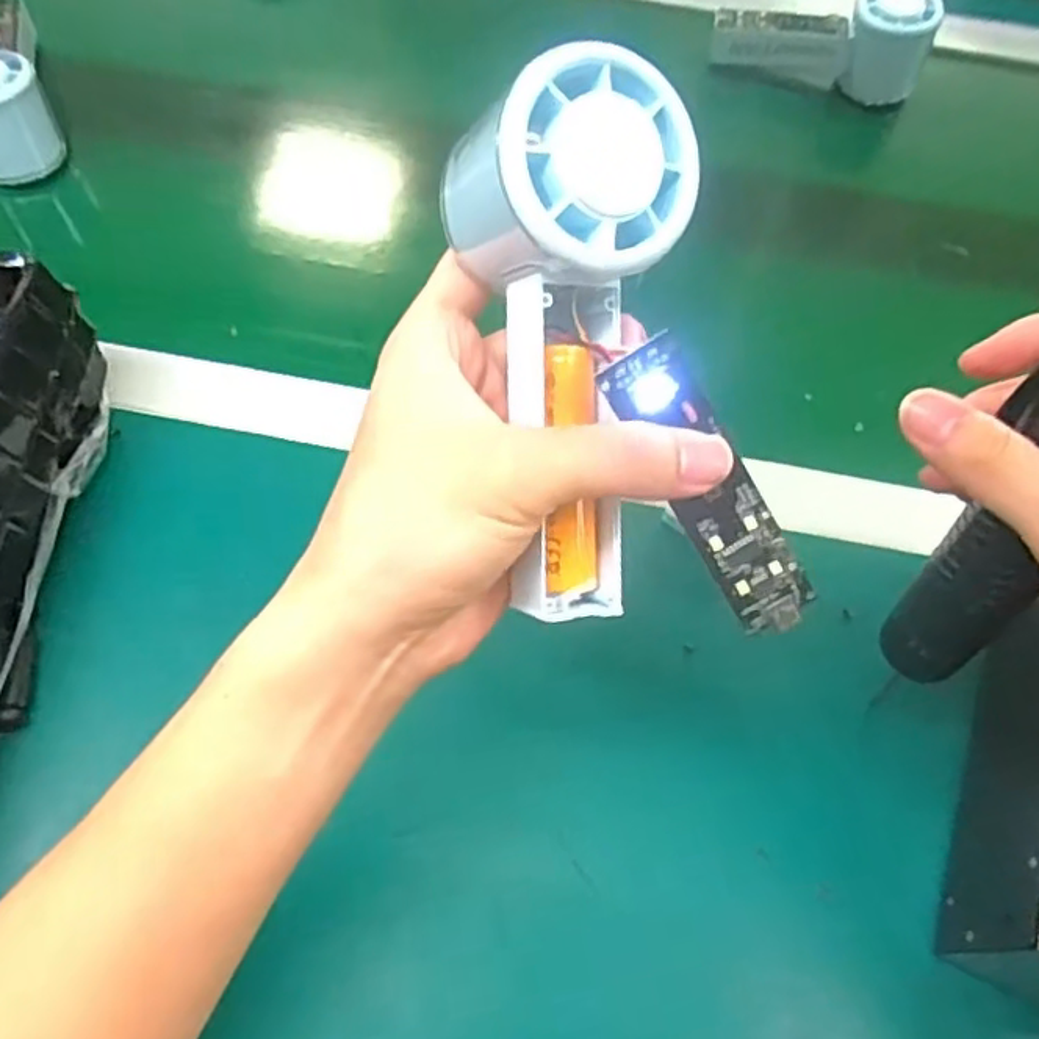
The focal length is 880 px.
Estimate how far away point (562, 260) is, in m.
0.228
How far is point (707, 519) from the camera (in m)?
0.240
